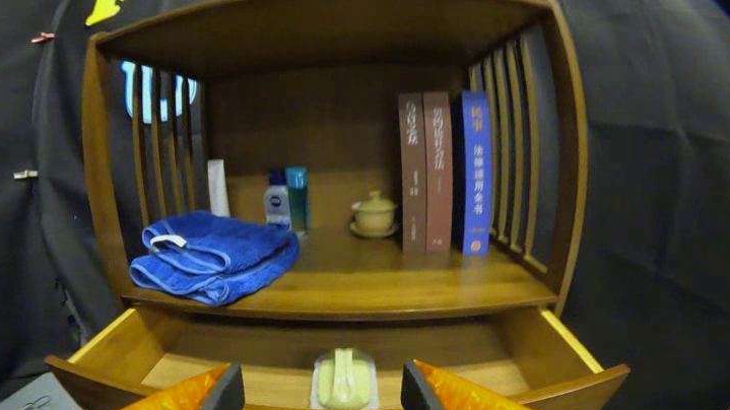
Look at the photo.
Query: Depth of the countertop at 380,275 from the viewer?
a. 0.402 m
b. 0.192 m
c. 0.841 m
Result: a
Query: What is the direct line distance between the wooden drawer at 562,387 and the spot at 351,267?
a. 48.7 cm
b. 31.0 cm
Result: b
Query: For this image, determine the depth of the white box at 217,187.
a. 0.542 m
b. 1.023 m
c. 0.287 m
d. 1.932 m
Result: a
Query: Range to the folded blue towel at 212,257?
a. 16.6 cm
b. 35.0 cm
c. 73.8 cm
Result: b
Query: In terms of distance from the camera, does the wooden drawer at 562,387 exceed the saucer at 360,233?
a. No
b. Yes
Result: a
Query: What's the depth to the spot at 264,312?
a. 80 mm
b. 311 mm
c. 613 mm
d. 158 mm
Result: b
